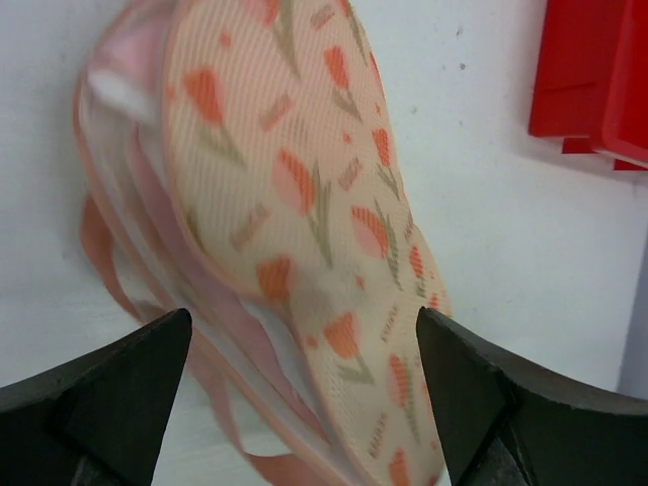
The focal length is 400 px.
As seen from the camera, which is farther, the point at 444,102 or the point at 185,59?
the point at 444,102

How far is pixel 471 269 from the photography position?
38.5cm

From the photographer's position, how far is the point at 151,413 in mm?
111

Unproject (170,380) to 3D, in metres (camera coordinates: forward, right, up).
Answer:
(0.124, -0.051, -0.042)

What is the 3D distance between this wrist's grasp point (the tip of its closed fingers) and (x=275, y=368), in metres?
0.043

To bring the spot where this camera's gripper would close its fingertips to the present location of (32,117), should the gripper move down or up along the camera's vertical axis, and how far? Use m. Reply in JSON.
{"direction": "up", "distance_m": 0.082}

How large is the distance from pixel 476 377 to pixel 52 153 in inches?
7.92

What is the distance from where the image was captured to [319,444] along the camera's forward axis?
18.4 centimetres

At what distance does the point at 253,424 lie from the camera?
0.878ft

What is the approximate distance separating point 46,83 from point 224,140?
0.337 feet

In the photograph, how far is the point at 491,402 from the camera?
8.5cm

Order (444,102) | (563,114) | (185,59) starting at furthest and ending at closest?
1. (563,114)
2. (444,102)
3. (185,59)

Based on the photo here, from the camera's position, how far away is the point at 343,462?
0.185 meters

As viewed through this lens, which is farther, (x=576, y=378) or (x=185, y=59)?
(x=576, y=378)

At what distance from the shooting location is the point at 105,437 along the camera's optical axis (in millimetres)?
87

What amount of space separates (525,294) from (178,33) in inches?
17.42

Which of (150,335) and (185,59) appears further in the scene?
(185,59)

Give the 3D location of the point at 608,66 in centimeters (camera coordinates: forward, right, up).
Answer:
(33.4, 23.8, 15.4)

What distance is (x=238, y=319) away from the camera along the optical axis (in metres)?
0.166

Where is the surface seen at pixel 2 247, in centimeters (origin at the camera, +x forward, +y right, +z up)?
(17.7, -14.9, -0.1)

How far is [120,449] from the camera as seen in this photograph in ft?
0.309

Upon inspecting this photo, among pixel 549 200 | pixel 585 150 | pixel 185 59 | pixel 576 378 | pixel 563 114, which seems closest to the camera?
pixel 185 59

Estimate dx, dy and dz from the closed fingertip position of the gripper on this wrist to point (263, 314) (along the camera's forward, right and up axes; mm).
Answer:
(14, -19, -4)

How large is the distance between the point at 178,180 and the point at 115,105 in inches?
1.43

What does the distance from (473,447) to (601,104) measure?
355mm

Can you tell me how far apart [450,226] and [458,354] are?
0.266 m

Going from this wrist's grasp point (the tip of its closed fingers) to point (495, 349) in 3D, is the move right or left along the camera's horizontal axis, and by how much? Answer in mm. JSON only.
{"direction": "right", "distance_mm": 51}
